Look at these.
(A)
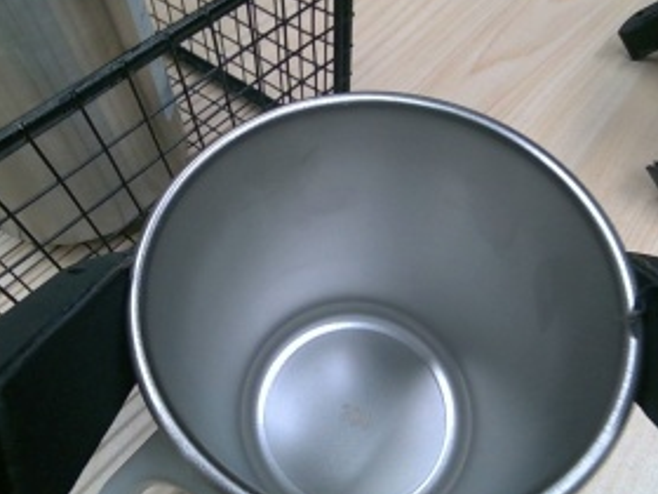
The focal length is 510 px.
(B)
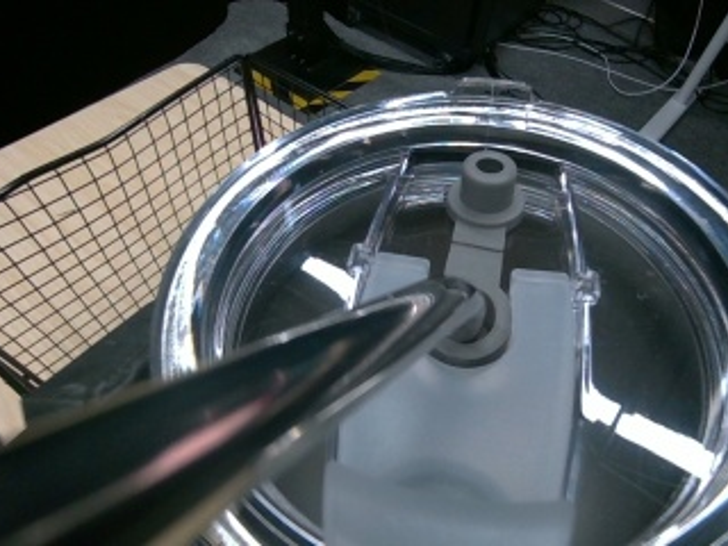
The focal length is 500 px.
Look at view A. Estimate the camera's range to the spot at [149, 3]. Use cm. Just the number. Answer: 30.6
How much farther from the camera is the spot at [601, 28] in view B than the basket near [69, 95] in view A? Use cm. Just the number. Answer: 176.8
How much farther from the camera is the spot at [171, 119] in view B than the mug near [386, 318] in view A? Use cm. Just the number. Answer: 38.0
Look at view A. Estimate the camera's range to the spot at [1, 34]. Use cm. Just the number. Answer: 13.4
